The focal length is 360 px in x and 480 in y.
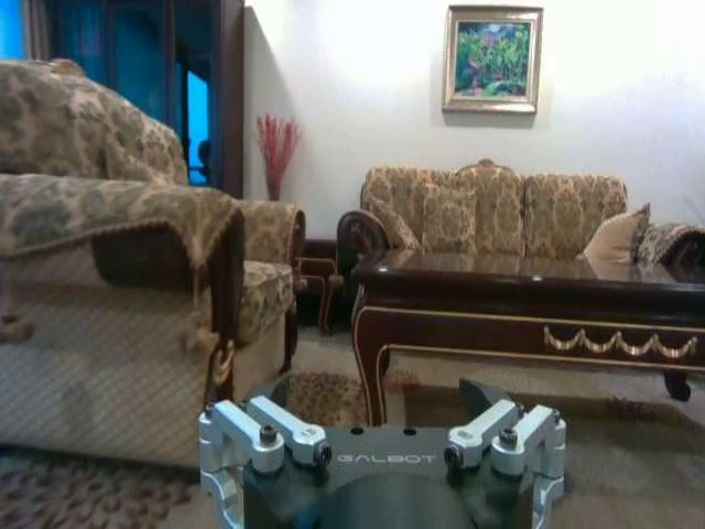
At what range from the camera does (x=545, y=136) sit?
9.953 ft

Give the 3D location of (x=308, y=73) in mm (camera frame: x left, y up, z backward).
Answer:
(434, 1285, -3176)

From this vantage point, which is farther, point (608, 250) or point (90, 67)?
point (90, 67)

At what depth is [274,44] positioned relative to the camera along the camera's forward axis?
3189 millimetres

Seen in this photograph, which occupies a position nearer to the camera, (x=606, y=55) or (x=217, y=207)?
(x=217, y=207)

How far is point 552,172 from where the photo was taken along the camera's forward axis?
304.4 centimetres

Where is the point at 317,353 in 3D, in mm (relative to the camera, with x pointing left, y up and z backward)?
(240, -397, -2148)

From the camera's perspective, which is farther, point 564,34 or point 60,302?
point 564,34

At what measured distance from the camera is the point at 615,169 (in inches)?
117.94

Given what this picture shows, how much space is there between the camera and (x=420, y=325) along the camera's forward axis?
1.17 m

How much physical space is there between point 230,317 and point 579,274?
3.852 feet

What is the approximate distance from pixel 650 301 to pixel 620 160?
2436 mm

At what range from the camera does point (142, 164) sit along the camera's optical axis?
1.51m

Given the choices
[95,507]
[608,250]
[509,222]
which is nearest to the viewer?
[95,507]

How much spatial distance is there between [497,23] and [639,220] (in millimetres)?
1621

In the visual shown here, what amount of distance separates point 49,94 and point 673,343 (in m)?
2.10

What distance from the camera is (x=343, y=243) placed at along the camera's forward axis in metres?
2.32

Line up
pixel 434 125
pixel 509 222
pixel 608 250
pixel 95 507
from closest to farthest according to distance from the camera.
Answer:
pixel 95 507, pixel 608 250, pixel 509 222, pixel 434 125

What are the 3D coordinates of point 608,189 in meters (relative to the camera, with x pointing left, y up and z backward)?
(-1.933, 0.439, -2.724)

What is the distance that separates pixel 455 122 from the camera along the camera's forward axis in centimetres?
309.4

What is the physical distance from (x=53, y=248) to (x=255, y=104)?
256.1cm

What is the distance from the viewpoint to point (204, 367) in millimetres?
1051

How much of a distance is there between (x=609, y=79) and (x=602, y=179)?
0.72m
